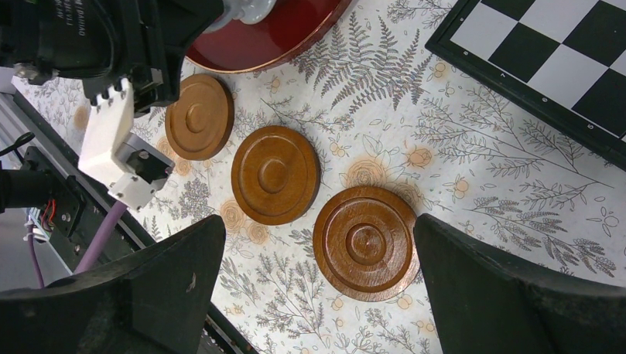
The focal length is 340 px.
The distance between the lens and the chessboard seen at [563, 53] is 24.1cm.
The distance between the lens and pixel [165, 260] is 9.4cm.
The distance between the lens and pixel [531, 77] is 25.0cm.
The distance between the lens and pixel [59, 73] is 20.3cm.
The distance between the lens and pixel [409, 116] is 31.2cm.
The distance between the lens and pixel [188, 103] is 43.5cm.
